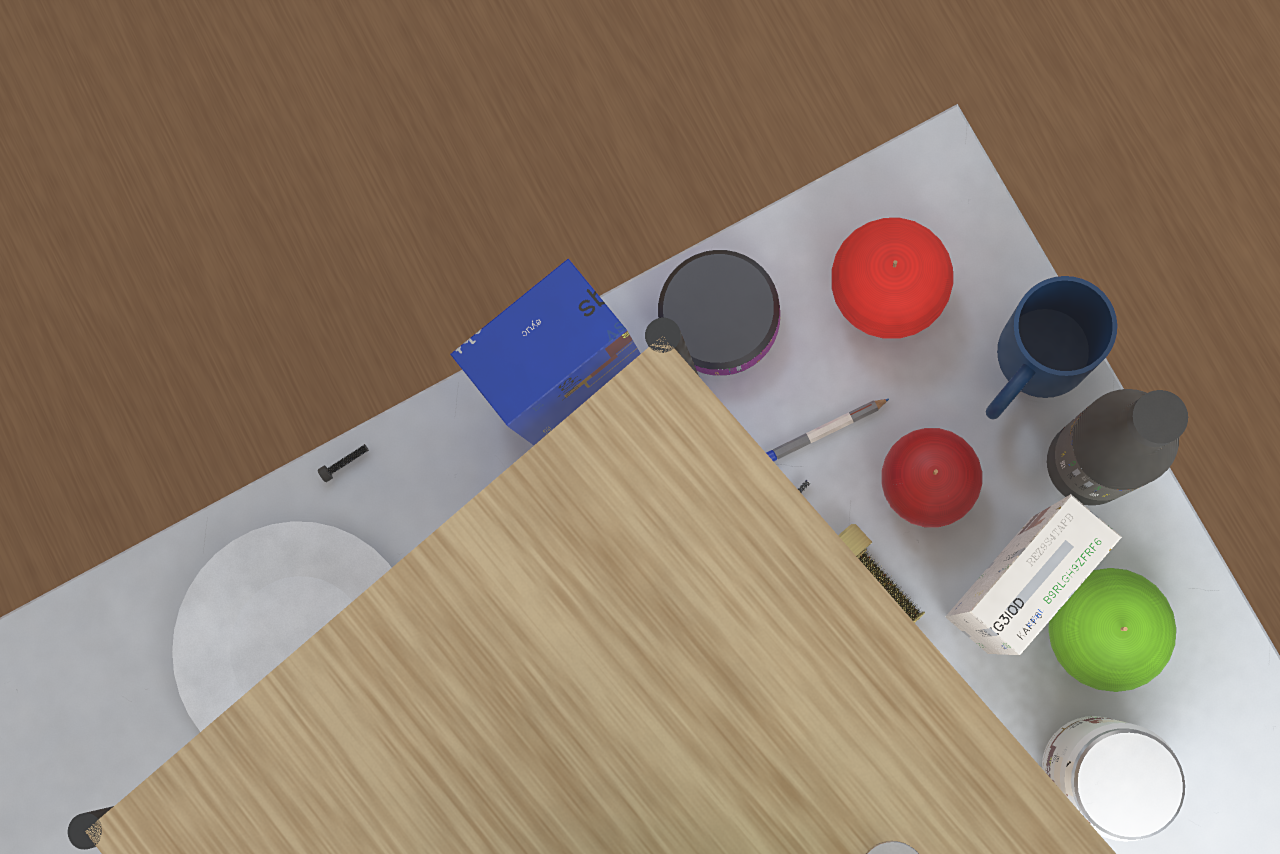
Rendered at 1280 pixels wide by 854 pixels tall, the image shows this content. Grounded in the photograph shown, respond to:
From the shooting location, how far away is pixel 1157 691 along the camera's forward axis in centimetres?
112.4

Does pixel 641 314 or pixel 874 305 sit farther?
pixel 641 314

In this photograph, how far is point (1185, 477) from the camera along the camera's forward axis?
1.944 m

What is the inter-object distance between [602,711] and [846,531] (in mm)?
663

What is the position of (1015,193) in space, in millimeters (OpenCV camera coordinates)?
(454, -282, 2007)

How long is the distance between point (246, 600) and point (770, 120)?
3.573ft

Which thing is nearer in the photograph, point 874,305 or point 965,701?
point 965,701

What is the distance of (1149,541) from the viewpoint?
1137 mm

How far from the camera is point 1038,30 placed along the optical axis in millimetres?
2031

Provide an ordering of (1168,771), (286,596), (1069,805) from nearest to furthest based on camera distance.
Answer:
(1069,805)
(1168,771)
(286,596)

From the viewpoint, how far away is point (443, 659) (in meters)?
0.491

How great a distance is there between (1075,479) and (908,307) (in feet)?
0.514

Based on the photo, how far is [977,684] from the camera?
1.137 m

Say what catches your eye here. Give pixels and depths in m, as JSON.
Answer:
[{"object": "can", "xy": [722, 310], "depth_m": 1.153}, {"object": "bolt", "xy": [341, 463], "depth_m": 1.194}]

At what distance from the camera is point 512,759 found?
485mm

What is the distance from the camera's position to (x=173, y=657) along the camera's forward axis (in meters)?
1.181

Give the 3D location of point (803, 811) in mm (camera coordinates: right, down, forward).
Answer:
(47, 110, 474)

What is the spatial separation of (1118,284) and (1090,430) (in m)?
1.038
